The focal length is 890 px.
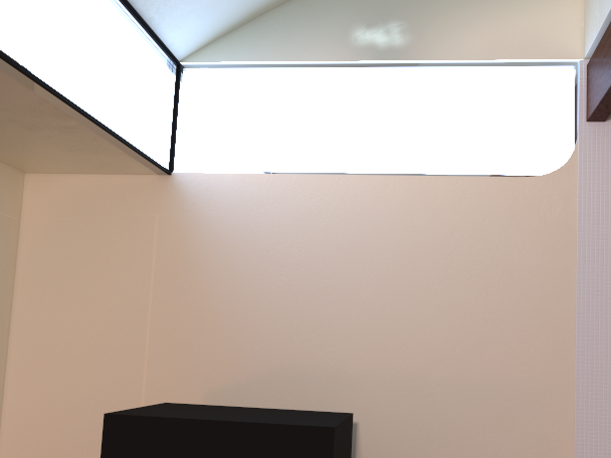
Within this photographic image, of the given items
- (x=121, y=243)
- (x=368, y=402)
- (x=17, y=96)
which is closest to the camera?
(x=17, y=96)

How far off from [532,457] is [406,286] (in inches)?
38.9

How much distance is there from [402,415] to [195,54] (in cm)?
215

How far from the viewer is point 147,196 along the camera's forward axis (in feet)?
15.1

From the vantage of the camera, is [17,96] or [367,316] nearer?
[17,96]

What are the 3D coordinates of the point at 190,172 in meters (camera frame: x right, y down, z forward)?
(-0.60, -0.29, 4.62)

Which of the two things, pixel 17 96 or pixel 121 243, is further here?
pixel 121 243

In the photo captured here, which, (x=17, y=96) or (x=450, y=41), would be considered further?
(x=450, y=41)

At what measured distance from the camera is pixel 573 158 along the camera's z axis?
4.34 metres

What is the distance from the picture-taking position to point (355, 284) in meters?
4.38

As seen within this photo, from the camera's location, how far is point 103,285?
4.56 m

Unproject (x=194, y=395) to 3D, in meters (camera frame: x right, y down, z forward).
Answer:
(-0.55, 0.83, 4.41)

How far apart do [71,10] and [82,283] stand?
63.4 inches

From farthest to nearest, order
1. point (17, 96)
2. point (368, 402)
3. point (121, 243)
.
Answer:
point (121, 243) → point (368, 402) → point (17, 96)

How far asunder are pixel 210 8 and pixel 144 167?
2.77 ft

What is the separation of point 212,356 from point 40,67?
5.91ft

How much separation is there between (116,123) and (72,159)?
1.63ft

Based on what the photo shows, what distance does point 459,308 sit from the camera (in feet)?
14.1

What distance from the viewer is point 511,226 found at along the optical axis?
4.33m

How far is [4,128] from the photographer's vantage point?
3732 mm

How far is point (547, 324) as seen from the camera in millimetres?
4227

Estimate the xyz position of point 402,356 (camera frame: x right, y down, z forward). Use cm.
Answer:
(47, 62, 430)

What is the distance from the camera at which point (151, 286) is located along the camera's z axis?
4.52 metres
